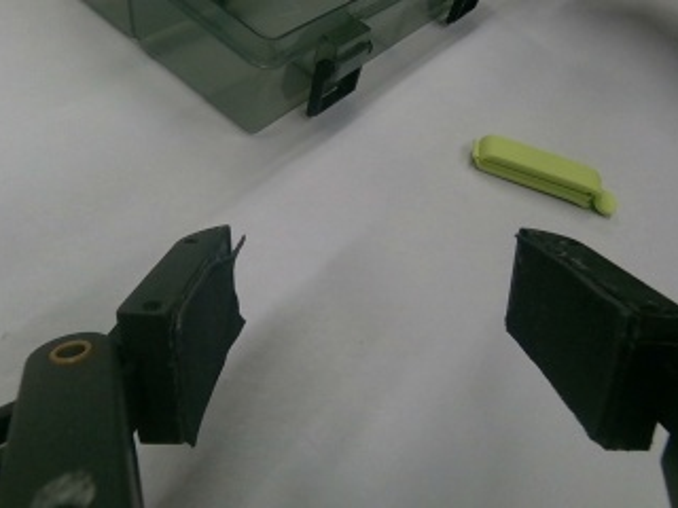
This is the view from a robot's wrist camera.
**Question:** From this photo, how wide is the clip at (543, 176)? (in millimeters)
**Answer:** About 18 millimeters

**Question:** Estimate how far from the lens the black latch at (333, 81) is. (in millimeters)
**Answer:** About 167 millimeters

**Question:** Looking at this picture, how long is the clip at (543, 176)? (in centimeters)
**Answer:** About 6.6 centimeters

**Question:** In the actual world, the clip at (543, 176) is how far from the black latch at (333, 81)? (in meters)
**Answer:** About 0.094 meters

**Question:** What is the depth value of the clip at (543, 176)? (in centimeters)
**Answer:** About 18.8 centimeters

